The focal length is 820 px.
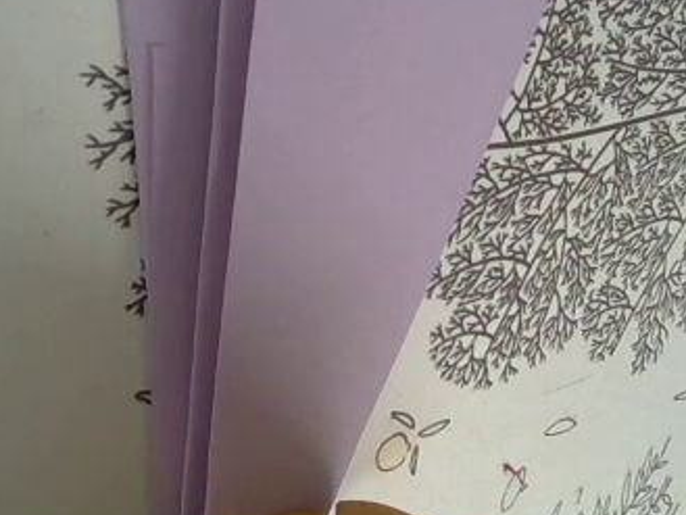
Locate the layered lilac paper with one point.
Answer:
[347, 74]

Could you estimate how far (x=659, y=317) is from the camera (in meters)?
0.14

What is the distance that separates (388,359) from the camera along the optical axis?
99mm

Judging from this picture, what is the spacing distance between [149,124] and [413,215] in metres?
0.03

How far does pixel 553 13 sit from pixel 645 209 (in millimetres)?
39

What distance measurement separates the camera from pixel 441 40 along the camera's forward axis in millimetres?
88

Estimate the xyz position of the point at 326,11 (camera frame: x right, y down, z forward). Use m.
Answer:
(-0.002, -0.024, 0.078)

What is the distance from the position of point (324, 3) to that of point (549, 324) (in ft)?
0.20

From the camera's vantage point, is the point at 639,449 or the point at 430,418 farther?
the point at 639,449

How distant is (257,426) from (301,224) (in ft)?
0.07

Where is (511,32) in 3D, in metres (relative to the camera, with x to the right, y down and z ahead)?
(0.020, -0.026, 0.096)

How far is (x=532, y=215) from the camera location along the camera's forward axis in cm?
11.0

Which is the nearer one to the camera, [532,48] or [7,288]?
[7,288]

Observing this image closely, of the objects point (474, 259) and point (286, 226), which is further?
point (474, 259)

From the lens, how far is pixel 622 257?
12.6cm

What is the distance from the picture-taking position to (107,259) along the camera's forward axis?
7.5 centimetres

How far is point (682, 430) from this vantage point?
0.507 ft

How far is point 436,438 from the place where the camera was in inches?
4.38
